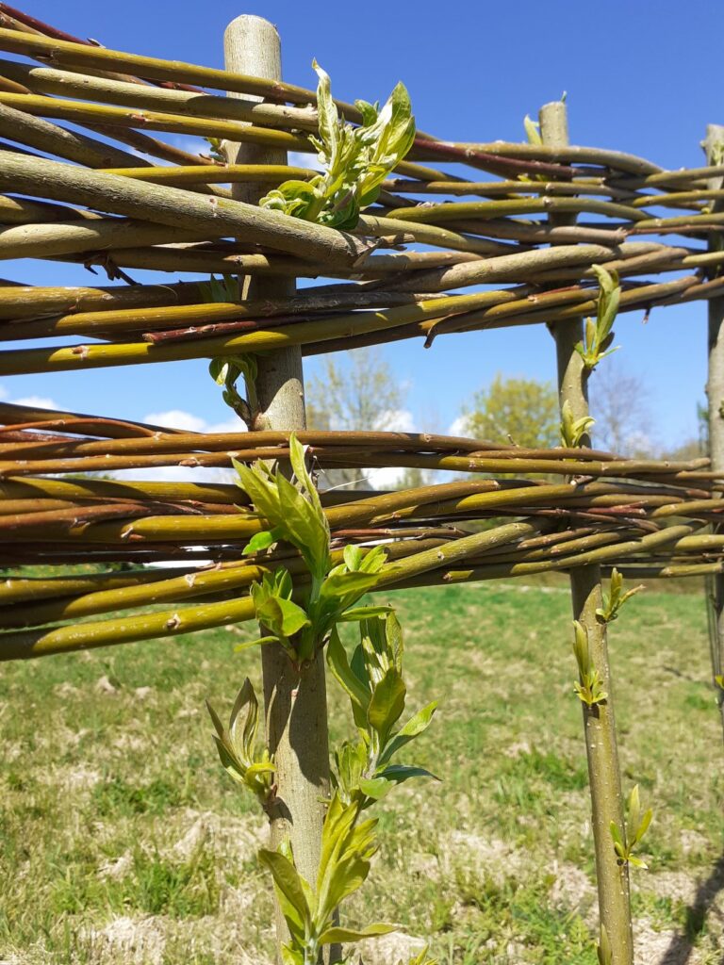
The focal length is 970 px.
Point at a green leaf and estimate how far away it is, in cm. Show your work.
Position in the image: (326, 111)
Endpoints: (315, 60), (332, 155)
Apparent size = sqrt((332 - 315)^2 + (155 - 60)^2) = 97 px
Physical size: about 5.6 cm
Distance = focal length * physical size / apparent size = 970 * 5.6 / 97 = 56.0 cm
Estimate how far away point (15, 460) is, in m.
0.531
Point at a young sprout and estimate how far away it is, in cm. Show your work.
Position in the image: (314, 550)
Endpoints: (292, 433), (323, 645)
Apparent size = sqrt((323 - 292)^2 + (645 - 433)^2) = 214 px
Physical size: about 11.9 cm
Distance = focal length * physical size / apparent size = 970 * 11.9 / 214 = 53.9 cm
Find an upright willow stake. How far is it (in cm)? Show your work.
Position in the image: (285, 414)
Endpoints: (244, 15), (278, 955)
Apparent size = sqrt((278 - 244)^2 + (955 - 15)^2) = 941 px
Physical size: about 56.0 cm
Distance = focal length * physical size / apparent size = 970 * 56.0 / 941 = 57.7 cm
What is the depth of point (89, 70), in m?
0.596
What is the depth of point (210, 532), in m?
0.556
